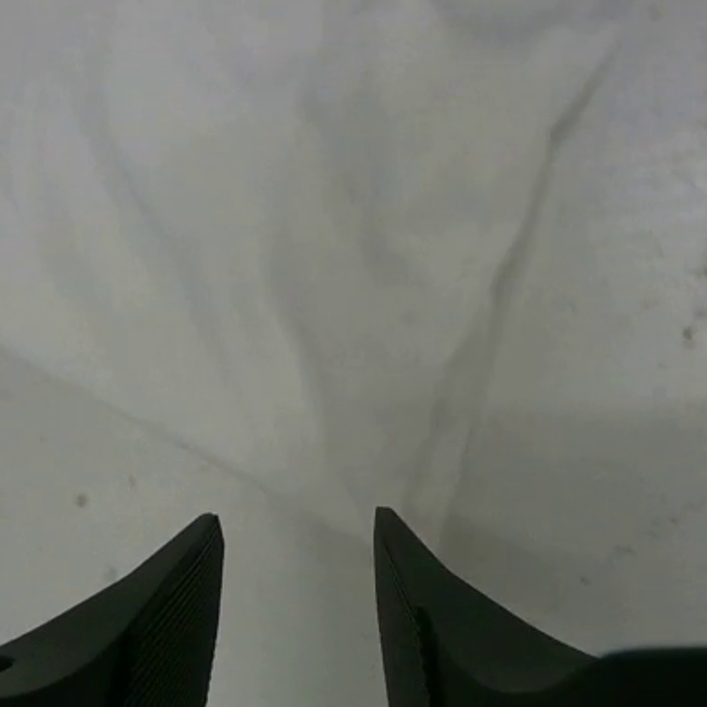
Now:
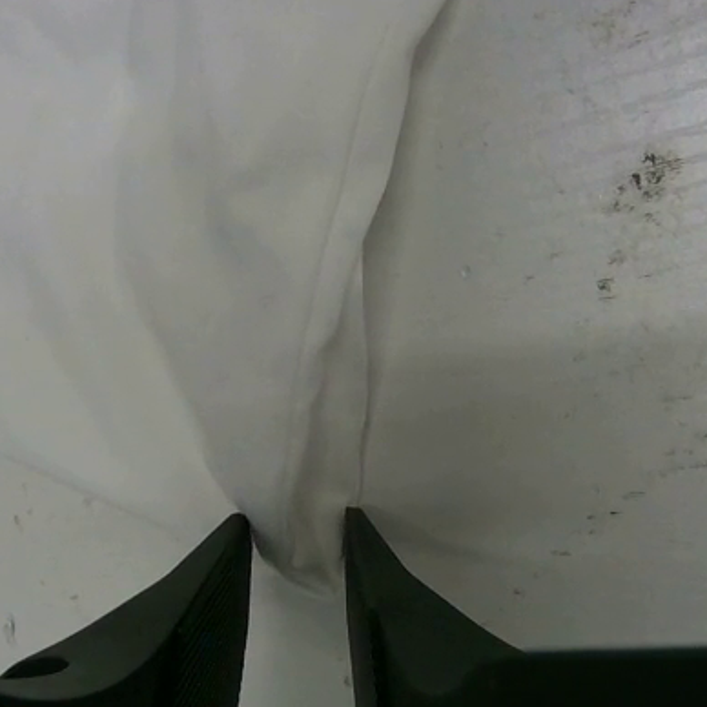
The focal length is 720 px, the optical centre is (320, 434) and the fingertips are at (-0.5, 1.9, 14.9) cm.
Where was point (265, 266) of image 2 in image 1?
[402, 287]
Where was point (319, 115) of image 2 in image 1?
[470, 176]
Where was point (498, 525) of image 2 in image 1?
[571, 523]
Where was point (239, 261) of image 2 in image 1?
[378, 280]
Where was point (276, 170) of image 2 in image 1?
[422, 210]
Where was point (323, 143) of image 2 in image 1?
[470, 198]
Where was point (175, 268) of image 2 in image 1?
[326, 284]
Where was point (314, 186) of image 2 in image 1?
[458, 229]
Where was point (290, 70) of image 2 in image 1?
[444, 131]
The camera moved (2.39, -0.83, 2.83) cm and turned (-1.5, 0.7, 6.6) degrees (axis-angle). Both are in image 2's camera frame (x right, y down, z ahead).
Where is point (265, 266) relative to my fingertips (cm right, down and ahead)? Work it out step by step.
Same point in image 1: (402, 287)
Lens distortion: small
Corrected for the turn = (402, 287) rotated by (1.5, -0.7, -6.6) degrees = (375, 259)
Shift in x = 375 - 265 = 110 px
Pixels from centre = 375 - 320 = 55 px
Depth = (focal length · move right - pixels from centre · move ahead) / shift = (720 · 2.39 - 55 · 2.83) / 110 = (1720.8 - 155.65) / 110 = 1565.15 / 110 = 14.2 cm
Right of the camera = (x - centre x) · depth / focal length = (265 - 320) · 14.2 / 720 = -1.1 cm
Down from the camera = (y - centre y) · depth / focal length = (266 - 434) · 14.2 / 720 = -3.3 cm
From the fingertips = (right, down, depth) - fingertips = (-1.1, -3.3, 14.2) - (-0.5, 1.9, 14.9) = (-0.6, -5.2, -0.7) cm
Would the fingertips close on that exact spot? no
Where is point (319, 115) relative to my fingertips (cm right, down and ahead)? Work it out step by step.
Same point in image 1: (470, 176)
Lens distortion: small
Corrected for the turn = (470, 176) rotated by (1.5, -0.7, -6.6) degrees = (430, 140)
Shift in x = 430 - 319 = 111 px
Pixels from centre = 430 - 320 = 110 px
Depth = (focal length · move right - pixels from centre · move ahead) / shift = (720 · 2.39 - 110 · 2.83) / 111 = (1720.8 - 311.3) / 111 = 1409.5 / 111 = 12.7 cm
Right of the camera = (x - centre x) · depth / focal length = (319 - 320) · 12.7 / 720 = 0.0 cm
Down from the camera = (y - centre y) · depth / focal length = (115 - 434) · 12.7 / 720 = -5.6 cm
From the fingertips = (right, down, depth) - fingertips = (0.0, -5.6, 12.7) - (-0.5, 1.9, 14.9) = (0.5, -7.5, -2.2) cm
Would the fingertips close on that exact spot? no
